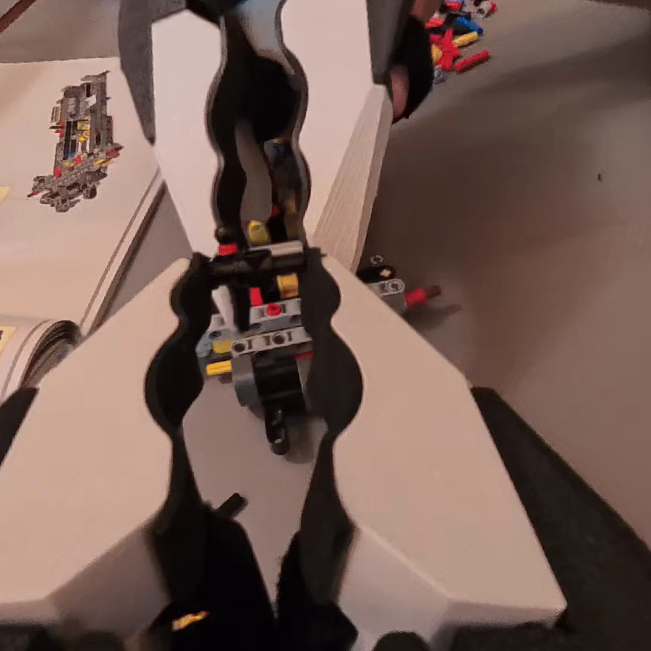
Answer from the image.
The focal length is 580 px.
Prompt: what is distance of the spot at pixel (457,188) to the camera
(Unit: cm) Round it. Say it as you would aloud.
Response: thirty centimetres

Prompt: what is distance of the spot at pixel (589,349) to the camera
(Unit: cm) Round it. Say it as you would aloud.
Response: twenty-four centimetres

Prompt: what is distance of the spot at pixel (451,82) to the camera
(Unit: cm) Round it. Say it as you would aloud.
Response: thirty-six centimetres

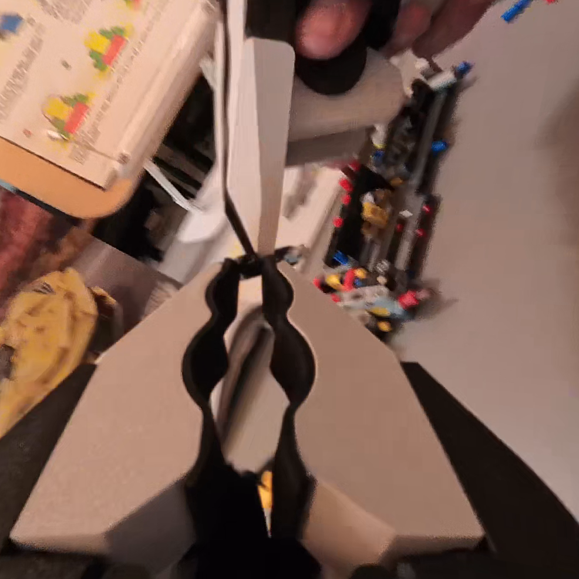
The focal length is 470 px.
Prompt: what is distance of the spot at pixel (565,296) to the camera
(Unit: cm) Round it. Say it as you would aloud.
Response: nineteen centimetres

Prompt: what is distance of the spot at pixel (164,505) to the camera
(Unit: cm) Round it. Say it as you would aloud.
Response: seven centimetres

Prompt: what is distance of the spot at pixel (289,150) to the camera
(Unit: cm) Round it. Say it as you would aloud.
Response: nineteen centimetres

